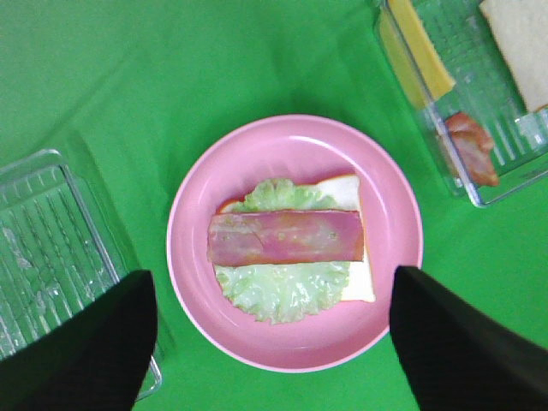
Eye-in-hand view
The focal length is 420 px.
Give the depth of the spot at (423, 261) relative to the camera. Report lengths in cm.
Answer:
Somewhere near 38.5 centimeters.
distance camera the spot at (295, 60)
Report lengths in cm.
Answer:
It's about 38.0 centimeters away.
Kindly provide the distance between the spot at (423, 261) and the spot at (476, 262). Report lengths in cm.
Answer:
Best guess: 4.9 centimeters.
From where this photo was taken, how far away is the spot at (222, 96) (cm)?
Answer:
Estimated at 37.4 centimeters.
